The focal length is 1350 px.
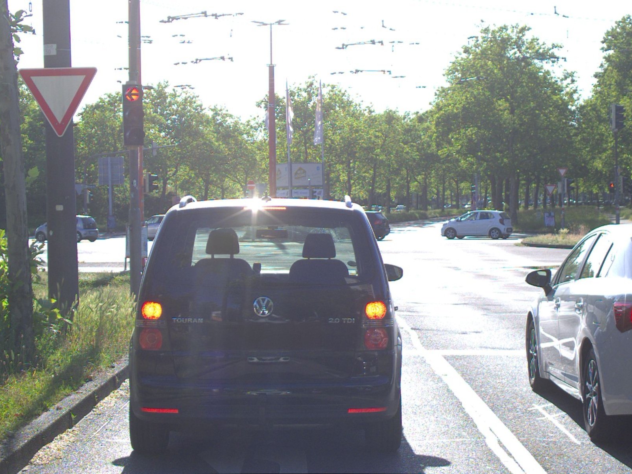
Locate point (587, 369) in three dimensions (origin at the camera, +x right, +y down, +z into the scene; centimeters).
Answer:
(191, 93, 954)

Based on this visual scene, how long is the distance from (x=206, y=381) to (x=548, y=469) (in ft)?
6.93

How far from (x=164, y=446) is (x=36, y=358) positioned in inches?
160

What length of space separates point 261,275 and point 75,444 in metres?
1.81

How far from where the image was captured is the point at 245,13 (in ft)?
106

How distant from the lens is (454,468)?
8.16m

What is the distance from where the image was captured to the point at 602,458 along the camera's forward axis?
341 inches

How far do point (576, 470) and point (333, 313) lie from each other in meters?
1.77

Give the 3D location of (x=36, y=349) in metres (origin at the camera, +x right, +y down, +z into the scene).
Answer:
(-2.53, 1.01, 12.20)

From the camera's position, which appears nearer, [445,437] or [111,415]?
[445,437]

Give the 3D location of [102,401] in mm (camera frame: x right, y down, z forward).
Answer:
(-1653, 1272, 10491)

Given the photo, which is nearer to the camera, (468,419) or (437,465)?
(437,465)

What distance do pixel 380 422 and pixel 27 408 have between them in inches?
114

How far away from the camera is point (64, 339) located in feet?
39.8

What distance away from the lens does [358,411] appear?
7993mm

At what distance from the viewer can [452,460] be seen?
27.9 ft

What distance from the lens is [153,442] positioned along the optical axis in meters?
8.16

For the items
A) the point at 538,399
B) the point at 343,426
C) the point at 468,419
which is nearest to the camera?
the point at 343,426

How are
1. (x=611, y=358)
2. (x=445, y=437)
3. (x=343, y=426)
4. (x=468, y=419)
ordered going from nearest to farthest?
1. (x=343, y=426)
2. (x=611, y=358)
3. (x=445, y=437)
4. (x=468, y=419)

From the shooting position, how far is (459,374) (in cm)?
1298

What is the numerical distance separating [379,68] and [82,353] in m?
24.8

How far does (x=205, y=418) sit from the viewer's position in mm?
7973

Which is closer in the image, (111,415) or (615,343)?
(615,343)
